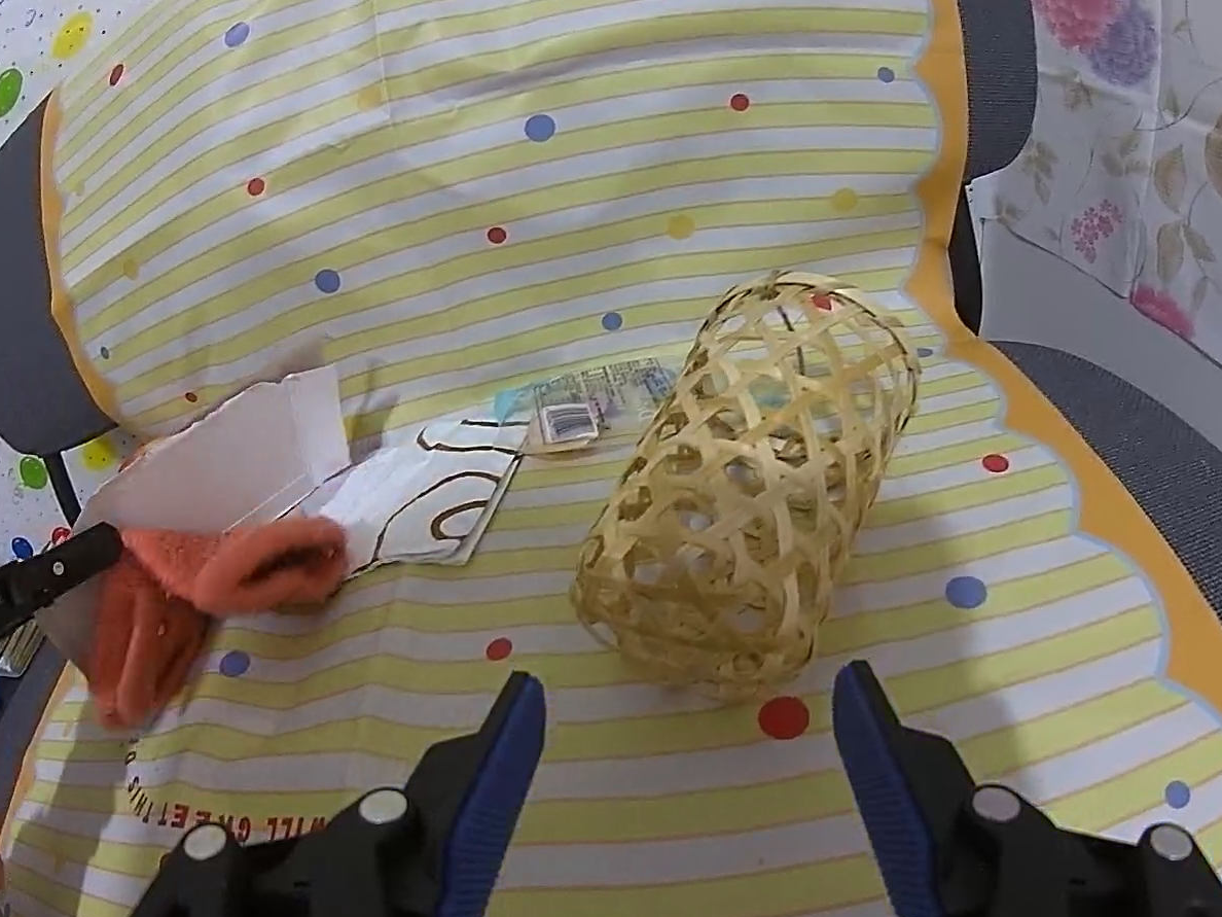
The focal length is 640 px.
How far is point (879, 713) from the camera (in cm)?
9.8
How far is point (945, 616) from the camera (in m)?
0.198
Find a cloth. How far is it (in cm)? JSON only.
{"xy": [583, 142], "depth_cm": 27.1}
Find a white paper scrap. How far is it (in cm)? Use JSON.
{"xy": [434, 505], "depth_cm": 27.4}
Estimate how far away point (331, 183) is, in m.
0.251
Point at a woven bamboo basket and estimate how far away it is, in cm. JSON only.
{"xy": [755, 493], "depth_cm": 16.0}
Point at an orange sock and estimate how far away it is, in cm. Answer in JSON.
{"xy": [215, 577], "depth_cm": 18.9}
